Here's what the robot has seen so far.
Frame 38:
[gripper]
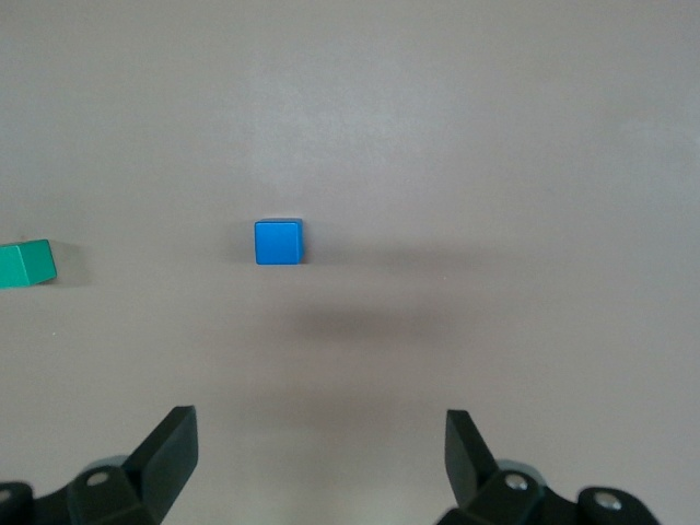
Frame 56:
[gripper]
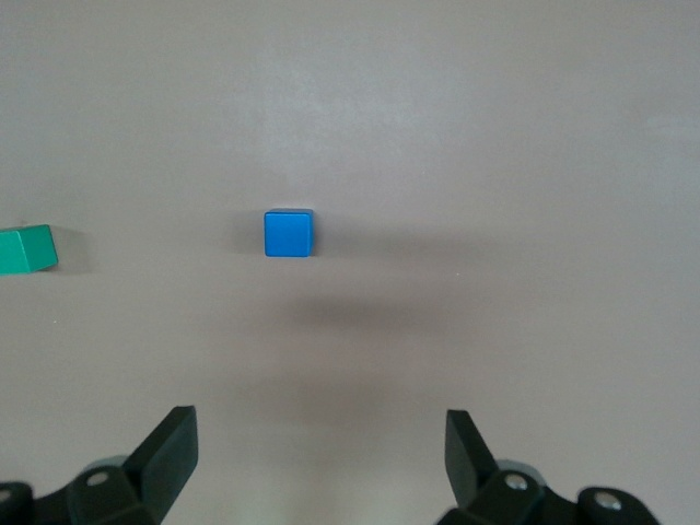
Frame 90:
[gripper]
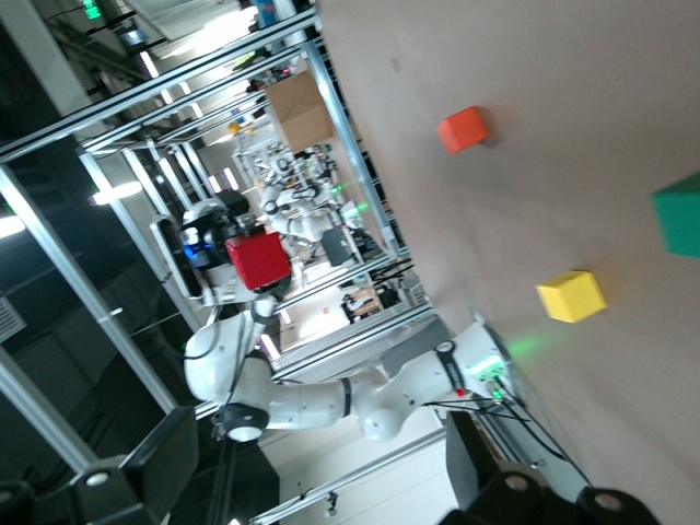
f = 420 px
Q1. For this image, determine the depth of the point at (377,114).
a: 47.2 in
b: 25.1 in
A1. a

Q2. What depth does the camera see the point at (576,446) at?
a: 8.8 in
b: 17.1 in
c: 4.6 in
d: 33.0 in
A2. d

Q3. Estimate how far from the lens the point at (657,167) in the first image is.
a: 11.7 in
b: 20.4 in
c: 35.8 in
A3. b

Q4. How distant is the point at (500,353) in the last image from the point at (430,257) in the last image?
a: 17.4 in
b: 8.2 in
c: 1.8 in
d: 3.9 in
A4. a

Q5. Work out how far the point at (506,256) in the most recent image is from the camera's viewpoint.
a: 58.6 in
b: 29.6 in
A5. b

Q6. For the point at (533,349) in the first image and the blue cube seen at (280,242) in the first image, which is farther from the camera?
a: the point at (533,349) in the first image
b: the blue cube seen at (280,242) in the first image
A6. a

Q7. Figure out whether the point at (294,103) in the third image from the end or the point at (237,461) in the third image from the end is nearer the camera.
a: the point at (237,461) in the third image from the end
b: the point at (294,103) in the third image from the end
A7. b

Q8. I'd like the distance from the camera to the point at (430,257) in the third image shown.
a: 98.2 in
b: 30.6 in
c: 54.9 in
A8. c

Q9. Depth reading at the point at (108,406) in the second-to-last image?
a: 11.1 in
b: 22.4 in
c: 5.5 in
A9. b

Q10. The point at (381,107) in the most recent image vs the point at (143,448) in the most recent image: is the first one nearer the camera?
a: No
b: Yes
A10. a

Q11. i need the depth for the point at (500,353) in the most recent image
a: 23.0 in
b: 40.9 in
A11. b

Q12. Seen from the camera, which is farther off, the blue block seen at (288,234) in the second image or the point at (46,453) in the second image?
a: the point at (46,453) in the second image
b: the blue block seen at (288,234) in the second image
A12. a

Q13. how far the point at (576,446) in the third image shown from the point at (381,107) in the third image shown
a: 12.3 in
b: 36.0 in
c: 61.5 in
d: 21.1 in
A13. b

